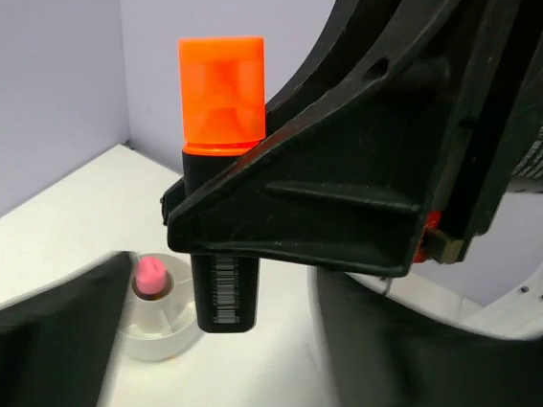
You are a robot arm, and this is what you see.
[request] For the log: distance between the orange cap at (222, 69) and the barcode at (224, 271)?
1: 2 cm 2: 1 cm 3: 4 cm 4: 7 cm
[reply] 4
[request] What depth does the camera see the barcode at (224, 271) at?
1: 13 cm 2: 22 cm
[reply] 1
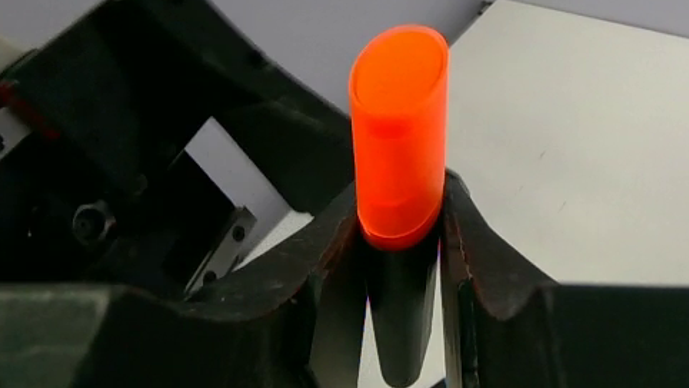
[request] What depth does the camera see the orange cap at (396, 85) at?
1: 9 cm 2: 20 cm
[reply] 1
